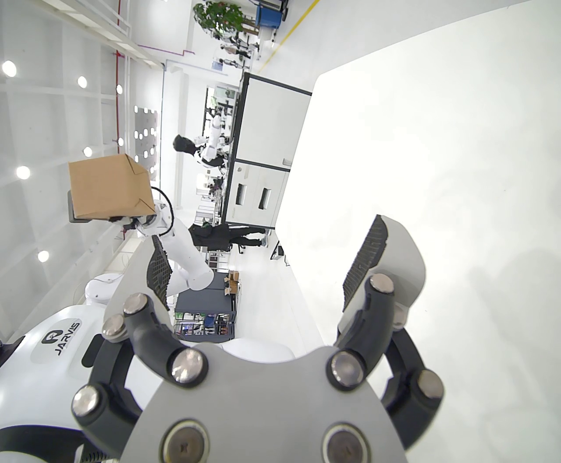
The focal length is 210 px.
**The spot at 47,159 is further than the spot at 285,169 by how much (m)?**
2.92 meters.

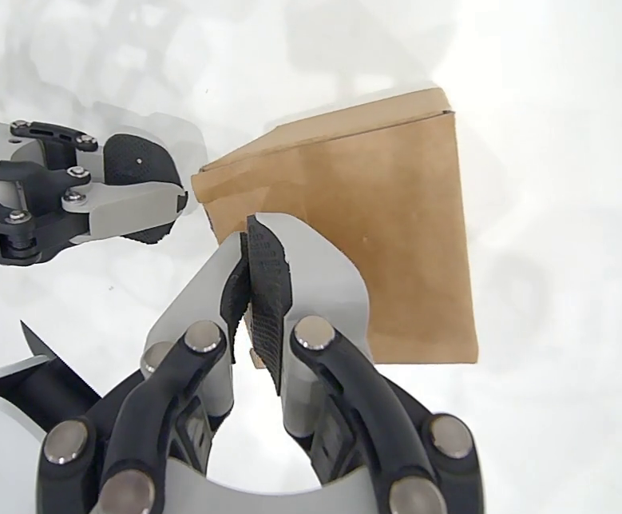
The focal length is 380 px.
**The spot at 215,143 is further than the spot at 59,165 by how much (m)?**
0.03 meters.

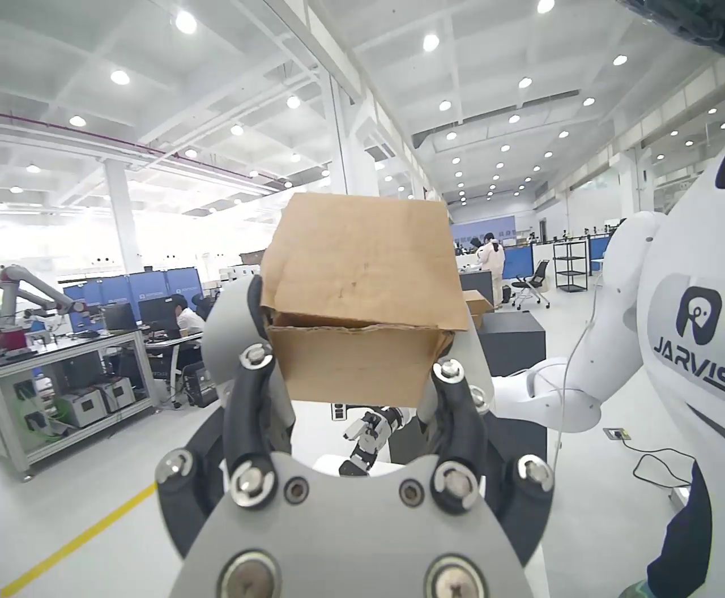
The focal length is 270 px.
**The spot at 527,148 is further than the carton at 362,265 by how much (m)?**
6.31 meters.

